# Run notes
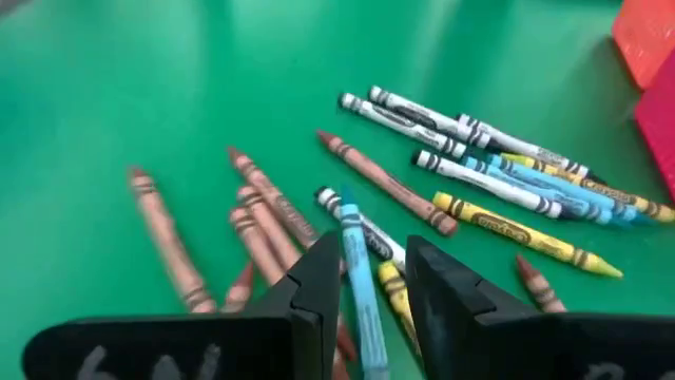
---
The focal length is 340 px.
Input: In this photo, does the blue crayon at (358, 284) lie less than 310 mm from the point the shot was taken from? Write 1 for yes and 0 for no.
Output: 1
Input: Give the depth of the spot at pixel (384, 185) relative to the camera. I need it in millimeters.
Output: 175 mm
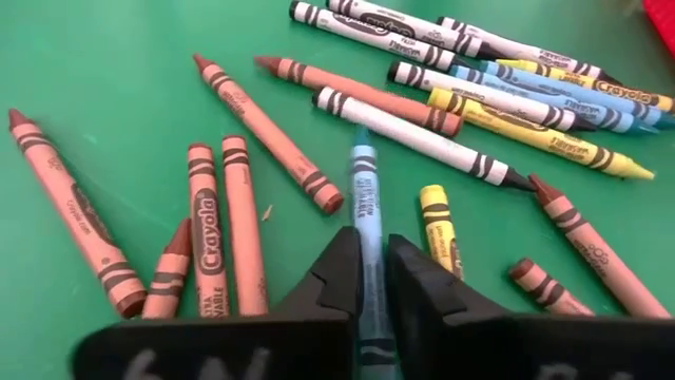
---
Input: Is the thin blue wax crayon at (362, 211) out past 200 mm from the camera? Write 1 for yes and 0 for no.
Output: 0
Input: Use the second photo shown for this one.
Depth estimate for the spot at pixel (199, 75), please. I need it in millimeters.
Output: 130 mm
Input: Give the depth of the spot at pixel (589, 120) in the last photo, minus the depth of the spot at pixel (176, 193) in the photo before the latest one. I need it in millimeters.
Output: -29 mm
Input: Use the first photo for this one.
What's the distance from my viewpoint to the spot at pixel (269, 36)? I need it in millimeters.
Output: 251 mm
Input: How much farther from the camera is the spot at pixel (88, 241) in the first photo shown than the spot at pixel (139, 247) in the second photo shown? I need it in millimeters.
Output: 50 mm
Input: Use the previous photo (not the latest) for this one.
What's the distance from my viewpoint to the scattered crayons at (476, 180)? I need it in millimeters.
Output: 183 mm
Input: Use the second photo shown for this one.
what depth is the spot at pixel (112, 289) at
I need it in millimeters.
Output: 86 mm
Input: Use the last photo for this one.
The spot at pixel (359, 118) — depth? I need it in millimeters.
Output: 126 mm
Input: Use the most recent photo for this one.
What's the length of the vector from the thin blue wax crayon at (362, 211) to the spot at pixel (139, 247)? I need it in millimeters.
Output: 65 mm
